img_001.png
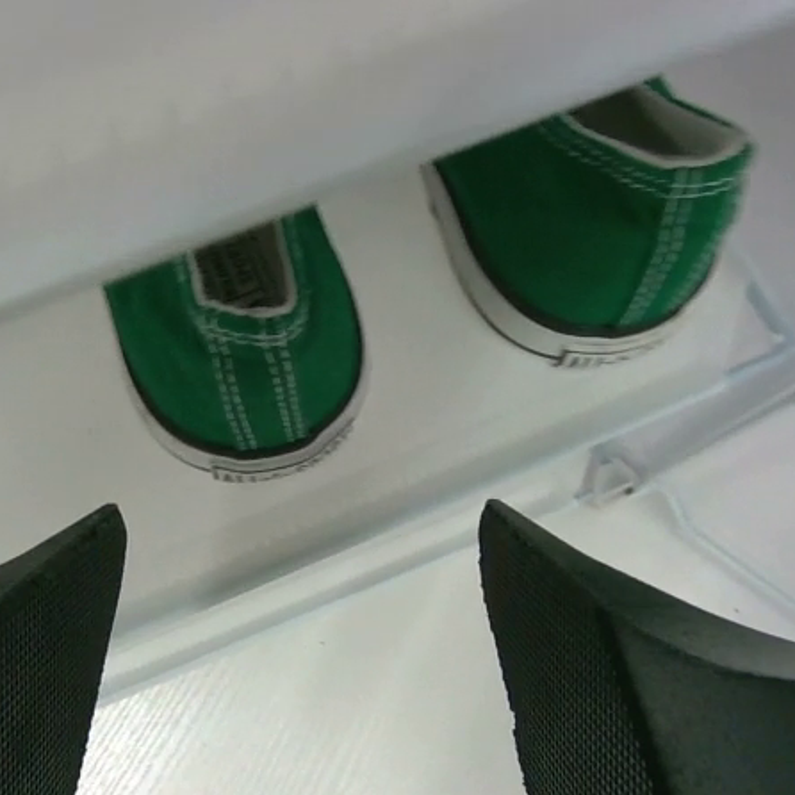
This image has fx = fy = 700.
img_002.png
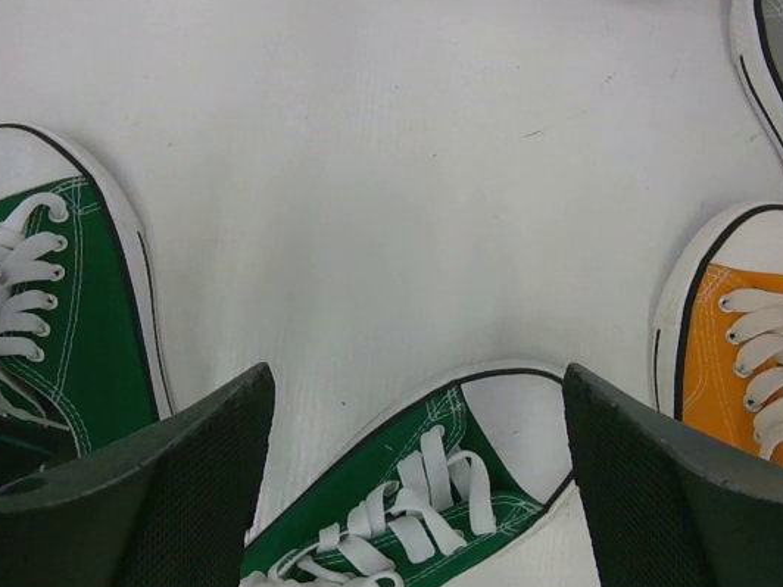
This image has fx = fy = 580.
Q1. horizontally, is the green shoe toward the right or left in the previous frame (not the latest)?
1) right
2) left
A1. 1)

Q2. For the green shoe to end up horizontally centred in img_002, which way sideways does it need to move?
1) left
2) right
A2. 2)

